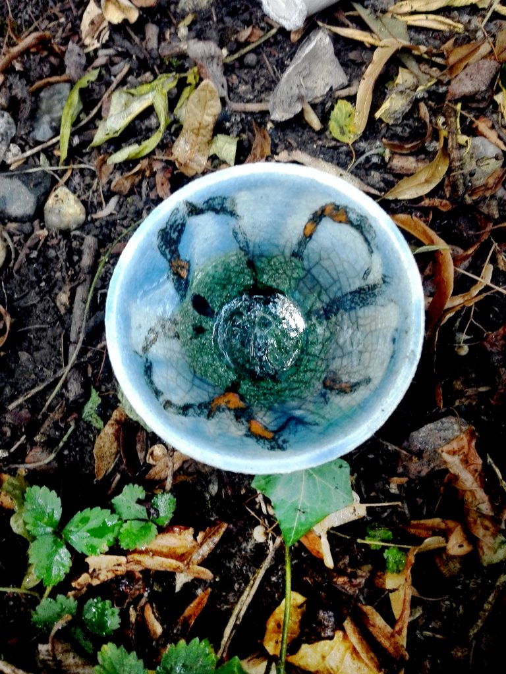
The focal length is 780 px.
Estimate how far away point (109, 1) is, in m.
0.328
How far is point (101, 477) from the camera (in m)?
0.313
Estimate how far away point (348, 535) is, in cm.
30.6
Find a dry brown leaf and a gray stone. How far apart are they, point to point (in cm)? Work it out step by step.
Dry brown leaf: pixel (441, 263), depth ≈ 30.7 cm
Gray stone: pixel (307, 77), depth ≈ 32.2 cm
Gap in the image plane ≈ 9.4 cm
Depth gap = 32.2 - 30.7 = 1.5 cm
Distance = √(gap in the image plane² + depth gap²) = √(9.4² + 1.5²) = 9.5 cm
